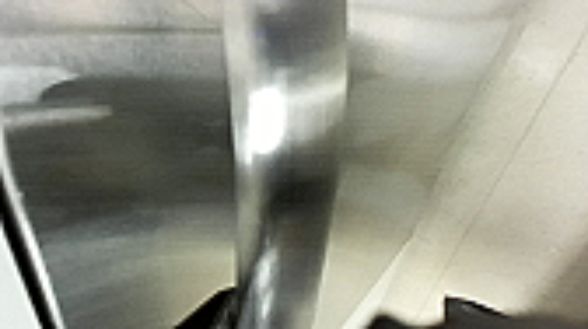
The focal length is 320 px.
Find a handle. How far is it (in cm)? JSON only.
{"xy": [285, 152], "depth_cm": 10.2}
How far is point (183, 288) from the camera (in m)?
0.181
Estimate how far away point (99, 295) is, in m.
0.143
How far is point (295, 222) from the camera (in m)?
0.113
